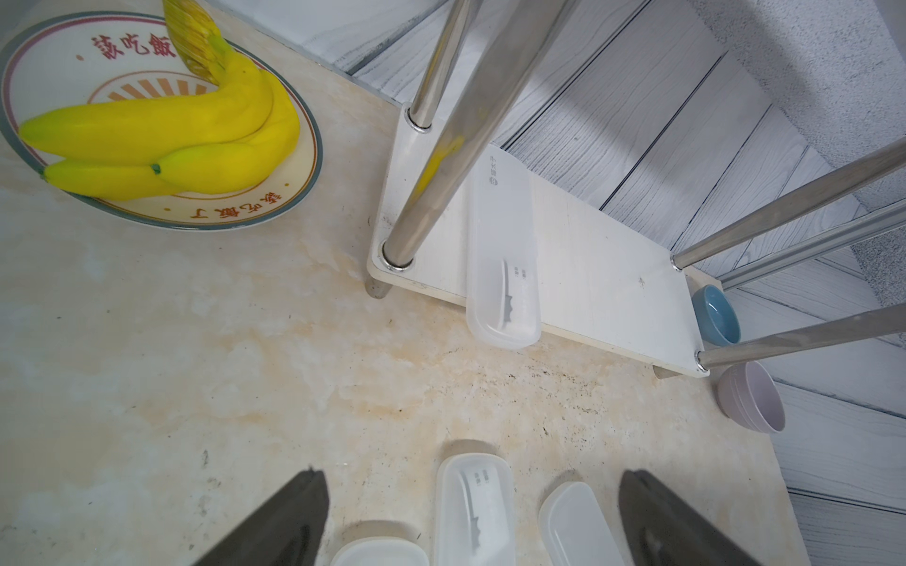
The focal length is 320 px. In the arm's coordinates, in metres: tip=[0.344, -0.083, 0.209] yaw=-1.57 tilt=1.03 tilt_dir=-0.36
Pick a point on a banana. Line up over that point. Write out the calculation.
Banana: at (215, 168)
Where the gripper would land: (336, 473)
Offset right in the image ≈ -0.125 m
Offset up in the image ≈ 0.183 m
Image right, in the arm's axes = (cos(yaw), sin(yaw)) = (cos(-1.57), sin(-1.57)) = (0.001, -1.000)
Image up, in the arm's axes = (-sin(yaw), cos(yaw)) = (1.000, 0.001)
Move = offset right × image right + offset up × image up = -0.125 × (0.001, -1.000) + 0.183 × (1.000, 0.001) = (0.183, 0.125) m
Goal = tip + move = (0.344, -0.083) + (0.183, 0.125) = (0.527, 0.042) m
Length of the move = √(0.183² + 0.125²) = 0.222 m
Lined up before moving (within 0.02 m)? 0.222 ≥ 0.02, so no
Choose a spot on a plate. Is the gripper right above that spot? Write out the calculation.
Plate: at (96, 57)
Where the gripper would land: (336, 473)
Offset right in the image ≈ -0.230 m
Offset up in the image ≈ 0.276 m
Image right, in the arm's axes = (cos(yaw), sin(yaw)) = (cos(-1.57), sin(-1.57)) = (0.001, -1.000)
Image up, in the arm's axes = (-sin(yaw), cos(yaw)) = (1.000, 0.001)
Move = offset right × image right + offset up × image up = -0.230 × (0.001, -1.000) + 0.276 × (1.000, 0.001) = (0.276, 0.230) m
Goal = tip + move = (0.344, -0.083) + (0.276, 0.230) = (0.620, 0.147) m
Length of the move = √(0.276² + 0.230²) = 0.359 m
Lined up (within 0.02 m)? 0.359 ≥ 0.02, so no
